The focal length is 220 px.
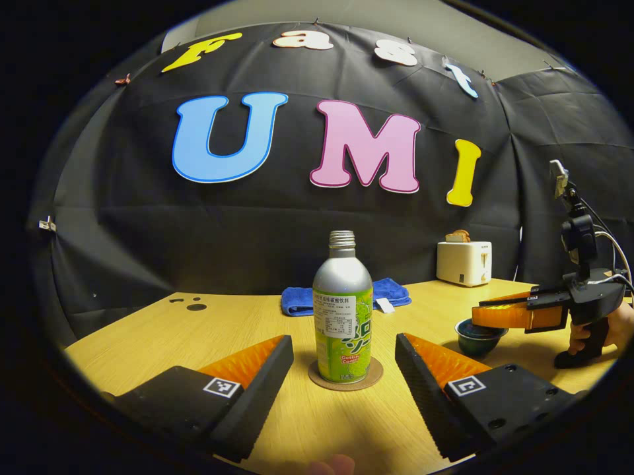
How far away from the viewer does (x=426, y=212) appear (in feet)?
2.01

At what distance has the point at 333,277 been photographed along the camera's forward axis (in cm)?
19.1

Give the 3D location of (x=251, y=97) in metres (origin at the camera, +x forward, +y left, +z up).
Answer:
(0.449, 0.201, 0.439)

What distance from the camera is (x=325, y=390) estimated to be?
176 millimetres

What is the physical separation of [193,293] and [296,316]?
13.35 inches

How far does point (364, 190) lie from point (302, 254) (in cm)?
25.7

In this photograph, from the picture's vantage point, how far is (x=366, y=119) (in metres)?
0.52

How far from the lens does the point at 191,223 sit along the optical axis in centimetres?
48.8

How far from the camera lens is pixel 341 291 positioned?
18.6 cm

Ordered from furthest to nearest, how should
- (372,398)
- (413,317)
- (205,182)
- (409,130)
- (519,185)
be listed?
(519,185), (409,130), (205,182), (413,317), (372,398)

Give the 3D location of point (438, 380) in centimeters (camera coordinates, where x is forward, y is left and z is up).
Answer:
(6.8, -5.6, -8.0)

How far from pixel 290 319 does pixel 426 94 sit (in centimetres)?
91.5

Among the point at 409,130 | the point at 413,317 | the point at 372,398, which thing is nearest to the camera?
the point at 372,398

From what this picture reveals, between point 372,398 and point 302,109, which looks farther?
point 302,109

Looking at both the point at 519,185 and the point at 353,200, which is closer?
the point at 353,200

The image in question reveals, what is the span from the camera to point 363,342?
0.623 feet

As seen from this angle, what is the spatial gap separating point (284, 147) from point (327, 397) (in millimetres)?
568

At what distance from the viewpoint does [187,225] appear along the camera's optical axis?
1.596 feet

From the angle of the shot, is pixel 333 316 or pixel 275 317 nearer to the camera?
pixel 333 316

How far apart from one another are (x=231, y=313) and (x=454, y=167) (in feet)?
2.77

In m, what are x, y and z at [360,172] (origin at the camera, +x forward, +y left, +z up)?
(0.538, -0.111, 0.198)

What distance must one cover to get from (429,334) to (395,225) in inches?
15.44

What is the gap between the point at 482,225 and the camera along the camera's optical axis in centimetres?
66.3
